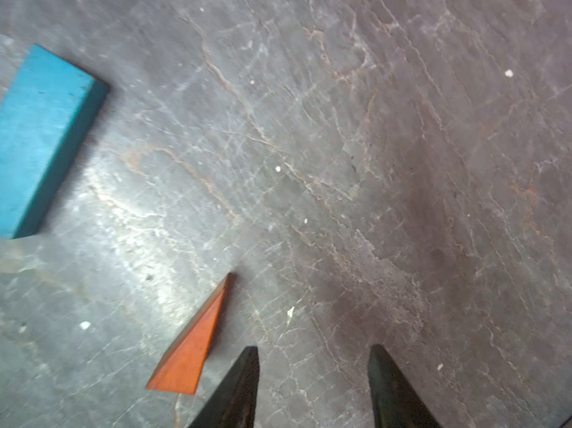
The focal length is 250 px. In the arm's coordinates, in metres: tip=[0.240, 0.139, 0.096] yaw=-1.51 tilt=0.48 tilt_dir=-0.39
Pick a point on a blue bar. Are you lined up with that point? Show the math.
Blue bar: at (28, 144)
Where the gripper would land: (285, 291)
Offset right in the picture ≈ -0.133 m
Offset up in the picture ≈ 0.084 m
Picture right, in the arm's axes = (cos(yaw), sin(yaw)) = (cos(-1.51), sin(-1.51)) = (0.061, -0.998)
Picture up, in the arm's axes = (-sin(yaw), cos(yaw)) = (0.998, 0.061)
Move = offset right × picture right + offset up × picture up = -0.133 × (0.061, -0.998) + 0.084 × (0.998, 0.061) = (0.076, 0.138) m
New position = tip + move = (0.240, 0.139) + (0.076, 0.138) = (0.316, 0.277) m
Distance to move = √(0.076² + 0.138²) = 0.158 m
Lined up (within 0.02 m)? 0.158 ≥ 0.02, so no
